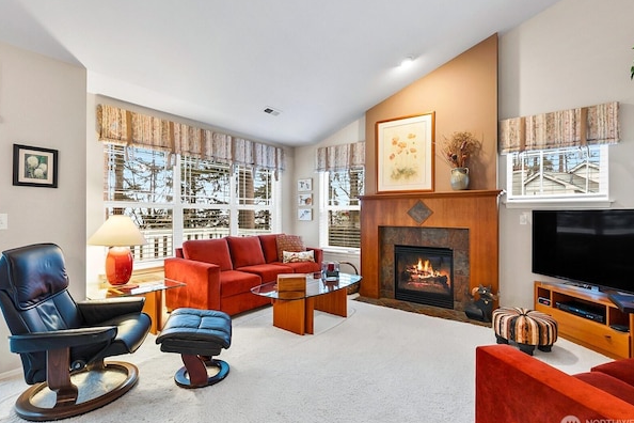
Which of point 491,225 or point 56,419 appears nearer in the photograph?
point 56,419

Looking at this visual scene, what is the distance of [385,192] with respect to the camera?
178 inches

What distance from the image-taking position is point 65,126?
265cm

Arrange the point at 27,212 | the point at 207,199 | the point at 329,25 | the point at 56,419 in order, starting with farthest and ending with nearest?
the point at 207,199 → the point at 329,25 → the point at 27,212 → the point at 56,419

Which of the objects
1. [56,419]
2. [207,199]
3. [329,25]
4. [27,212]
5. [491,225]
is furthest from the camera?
[207,199]

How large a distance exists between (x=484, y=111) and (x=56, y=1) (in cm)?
415

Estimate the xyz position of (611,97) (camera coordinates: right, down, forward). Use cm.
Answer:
(295, -114, 316)

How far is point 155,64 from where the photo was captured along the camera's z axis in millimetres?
3022

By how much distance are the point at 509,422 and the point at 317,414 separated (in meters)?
1.09

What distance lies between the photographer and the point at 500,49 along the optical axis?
3840mm

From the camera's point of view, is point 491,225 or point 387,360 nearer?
point 387,360

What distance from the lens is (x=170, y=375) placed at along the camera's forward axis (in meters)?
2.31

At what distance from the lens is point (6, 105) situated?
235 cm

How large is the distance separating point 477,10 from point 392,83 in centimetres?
123

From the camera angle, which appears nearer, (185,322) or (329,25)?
(185,322)

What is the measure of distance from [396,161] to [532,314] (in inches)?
96.7

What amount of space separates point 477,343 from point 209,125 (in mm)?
4282

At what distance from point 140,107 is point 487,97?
4172 millimetres

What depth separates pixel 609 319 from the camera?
2.63m

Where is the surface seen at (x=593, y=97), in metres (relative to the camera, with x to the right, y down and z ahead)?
(2.86, -1.17, 3.25)

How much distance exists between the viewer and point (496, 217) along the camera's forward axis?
3.63 meters

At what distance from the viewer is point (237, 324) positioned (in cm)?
339

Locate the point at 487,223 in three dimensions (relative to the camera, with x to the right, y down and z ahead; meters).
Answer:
(2.00, 0.14, 3.69)
